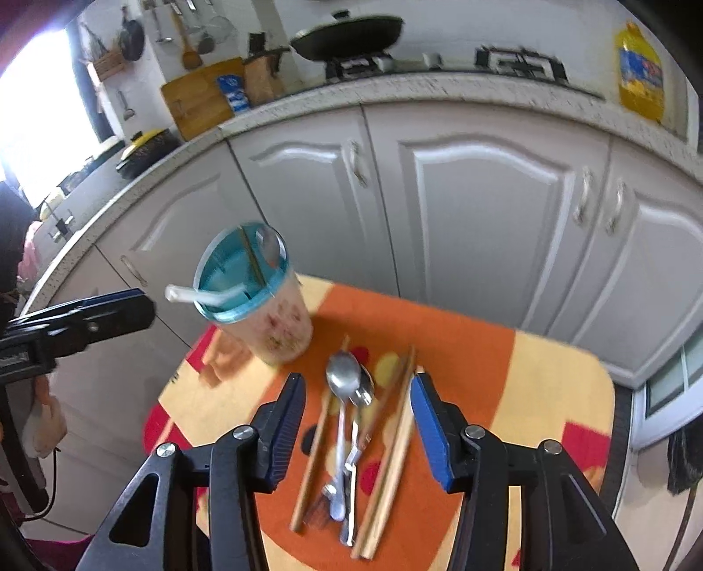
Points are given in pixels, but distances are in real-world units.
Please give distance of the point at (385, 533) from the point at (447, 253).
22 inches
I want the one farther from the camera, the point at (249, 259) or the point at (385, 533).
the point at (249, 259)
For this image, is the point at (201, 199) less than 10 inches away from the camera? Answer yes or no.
no
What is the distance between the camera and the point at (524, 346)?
11 inches
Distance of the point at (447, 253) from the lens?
23 inches
